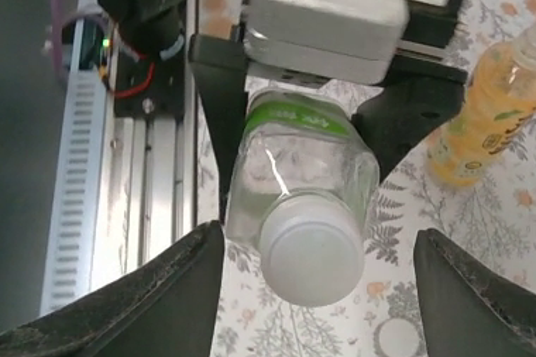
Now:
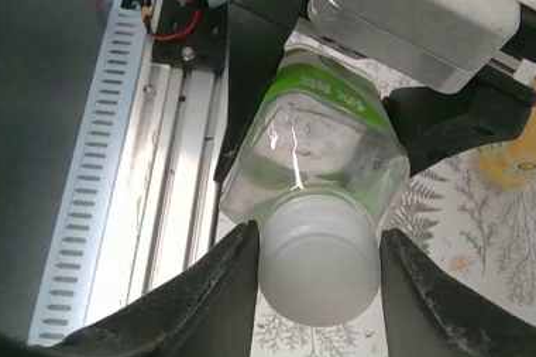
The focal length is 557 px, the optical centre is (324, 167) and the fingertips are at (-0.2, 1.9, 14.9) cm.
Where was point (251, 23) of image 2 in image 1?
[211, 75]
